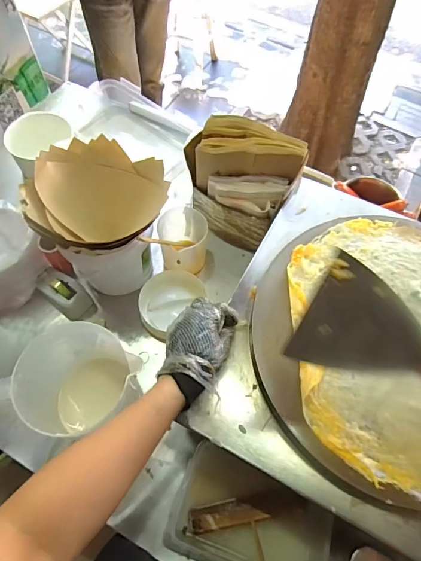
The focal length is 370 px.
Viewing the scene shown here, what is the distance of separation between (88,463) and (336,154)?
2166 mm

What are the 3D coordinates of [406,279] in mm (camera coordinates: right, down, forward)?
(281, -1, 523)

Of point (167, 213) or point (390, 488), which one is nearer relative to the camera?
point (390, 488)

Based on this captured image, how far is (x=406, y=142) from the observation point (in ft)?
7.786

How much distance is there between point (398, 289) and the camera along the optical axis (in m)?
0.515

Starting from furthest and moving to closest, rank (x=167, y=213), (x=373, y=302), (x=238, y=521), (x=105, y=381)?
(x=167, y=213) → (x=105, y=381) → (x=238, y=521) → (x=373, y=302)

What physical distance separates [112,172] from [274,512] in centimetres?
61.3

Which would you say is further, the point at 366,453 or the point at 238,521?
the point at 238,521

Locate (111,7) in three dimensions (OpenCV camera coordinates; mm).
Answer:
(-298, -822, 1100)

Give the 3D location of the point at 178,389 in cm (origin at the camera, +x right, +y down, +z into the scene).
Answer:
(-3.4, 11.7, 39.2)

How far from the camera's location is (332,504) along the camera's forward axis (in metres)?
0.414

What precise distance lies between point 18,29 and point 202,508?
5.475 ft

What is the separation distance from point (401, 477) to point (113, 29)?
1.349 metres

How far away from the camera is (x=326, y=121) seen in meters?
1.977

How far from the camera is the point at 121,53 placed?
1204 millimetres

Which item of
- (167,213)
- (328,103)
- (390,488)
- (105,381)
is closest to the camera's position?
(390,488)

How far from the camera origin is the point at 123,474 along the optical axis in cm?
34.3

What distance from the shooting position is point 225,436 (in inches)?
17.57

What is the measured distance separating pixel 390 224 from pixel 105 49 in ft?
3.560

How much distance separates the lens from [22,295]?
66.9 centimetres

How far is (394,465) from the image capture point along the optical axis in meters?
0.408

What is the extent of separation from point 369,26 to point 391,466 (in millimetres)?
1868

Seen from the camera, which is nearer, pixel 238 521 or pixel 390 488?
pixel 390 488
